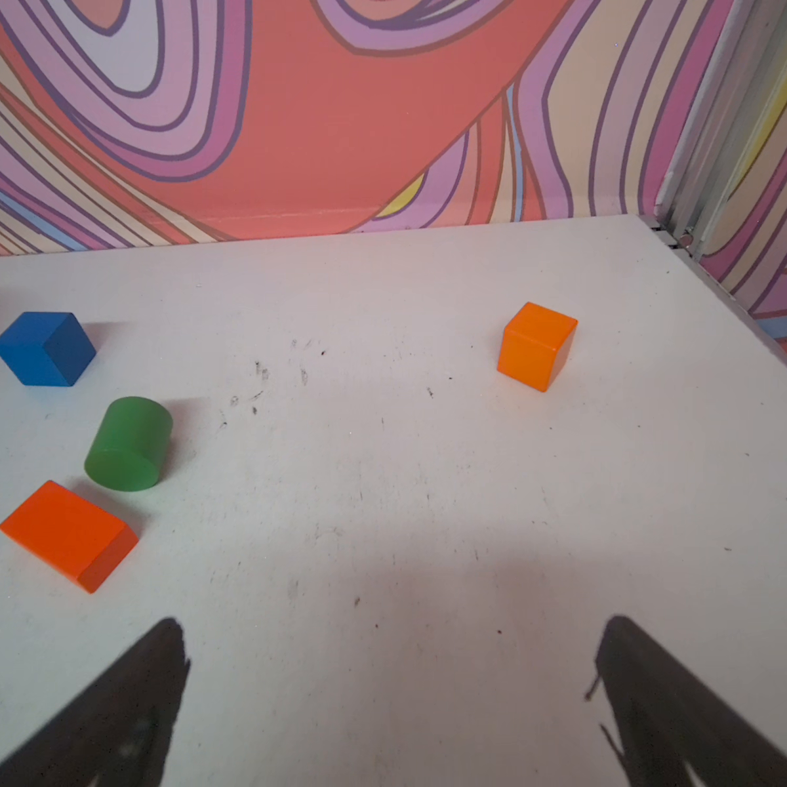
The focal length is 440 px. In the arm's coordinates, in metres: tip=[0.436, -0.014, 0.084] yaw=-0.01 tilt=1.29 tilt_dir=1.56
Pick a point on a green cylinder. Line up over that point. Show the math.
Green cylinder: at (129, 443)
Going straight down, the gripper lands at: (394, 733)
Offset right in the picture ≈ -0.117 m
Offset up in the picture ≈ 0.093 m
Picture right, in the arm's axes = (cos(yaw), sin(yaw)) = (cos(-0.01), sin(-0.01)) = (1.000, -0.010)
Picture up, in the arm's axes = (-sin(yaw), cos(yaw)) = (0.010, 1.000)
Move = offset right × picture right + offset up × picture up = -0.117 × (1.000, -0.010) + 0.093 × (0.010, 1.000) = (-0.116, 0.094) m
New position = tip + move = (0.436, -0.014) + (-0.116, 0.094) = (0.320, 0.080) m
Distance to move = √((-0.116)² + 0.094²) = 0.149 m
Lined up before moving (within 0.02 m)? 0.149 ≥ 0.02, so no
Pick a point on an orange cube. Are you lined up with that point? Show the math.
Orange cube: at (535, 345)
Going straight down, the gripper lands at: (394, 733)
Offset right in the picture ≈ 0.074 m
Offset up in the picture ≈ 0.151 m
Picture right, in the arm's axes = (cos(yaw), sin(yaw)) = (cos(-0.01), sin(-0.01)) = (1.000, -0.010)
Picture up, in the arm's axes = (-sin(yaw), cos(yaw)) = (0.010, 1.000)
Move = offset right × picture right + offset up × picture up = 0.074 × (1.000, -0.010) + 0.151 × (0.010, 1.000) = (0.076, 0.150) m
New position = tip + move = (0.436, -0.014) + (0.076, 0.150) = (0.512, 0.136) m
Distance to move = √(0.076² + 0.150²) = 0.168 m
Lined up (within 0.02 m)? 0.168 ≥ 0.02, so no
